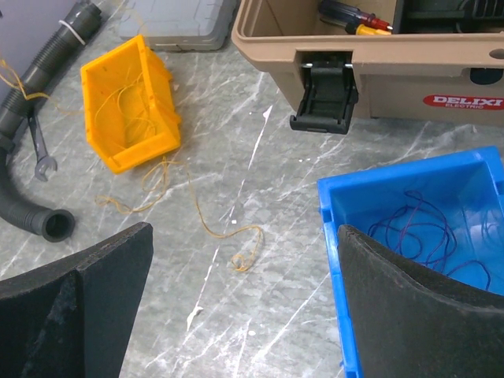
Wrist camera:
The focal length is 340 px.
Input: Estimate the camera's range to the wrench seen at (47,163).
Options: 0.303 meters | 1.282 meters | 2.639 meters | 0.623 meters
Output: 0.623 meters
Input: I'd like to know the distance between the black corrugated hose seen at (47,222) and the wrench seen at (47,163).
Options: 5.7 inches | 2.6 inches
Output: 5.7 inches
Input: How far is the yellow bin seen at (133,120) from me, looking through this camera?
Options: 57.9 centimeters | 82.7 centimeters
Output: 57.9 centimeters
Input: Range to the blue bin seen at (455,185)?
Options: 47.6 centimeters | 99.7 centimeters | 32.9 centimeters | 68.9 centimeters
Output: 32.9 centimeters
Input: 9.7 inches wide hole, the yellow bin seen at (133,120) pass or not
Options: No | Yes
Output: Yes
